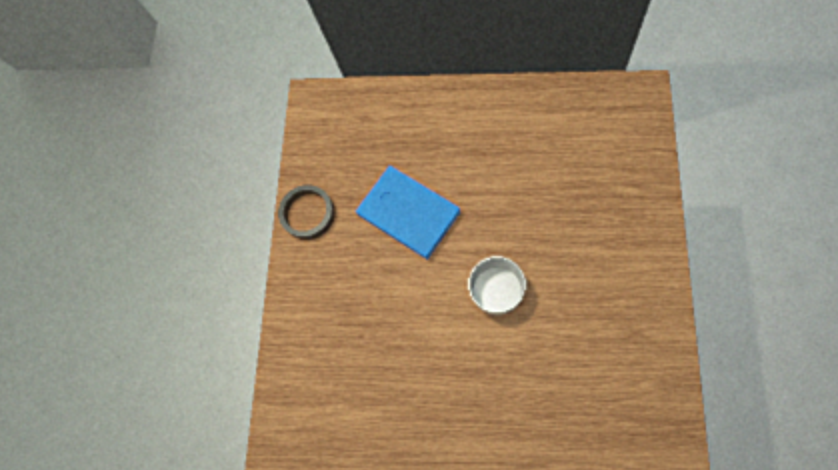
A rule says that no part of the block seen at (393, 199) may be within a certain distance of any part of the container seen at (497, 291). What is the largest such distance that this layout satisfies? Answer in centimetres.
Roughly 8.5 centimetres.
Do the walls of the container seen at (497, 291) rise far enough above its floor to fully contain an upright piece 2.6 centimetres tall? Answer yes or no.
Yes.
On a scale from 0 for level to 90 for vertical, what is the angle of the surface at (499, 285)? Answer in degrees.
Roughly 0°.
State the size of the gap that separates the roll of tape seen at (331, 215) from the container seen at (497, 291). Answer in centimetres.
Roughly 26.9 centimetres.
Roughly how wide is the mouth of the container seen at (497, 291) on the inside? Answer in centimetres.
Roughly 8.6 centimetres.
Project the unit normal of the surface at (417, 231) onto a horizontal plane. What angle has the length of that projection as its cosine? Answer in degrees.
Roughly 90°.
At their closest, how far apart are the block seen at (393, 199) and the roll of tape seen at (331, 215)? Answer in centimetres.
Roughly 4.2 centimetres.
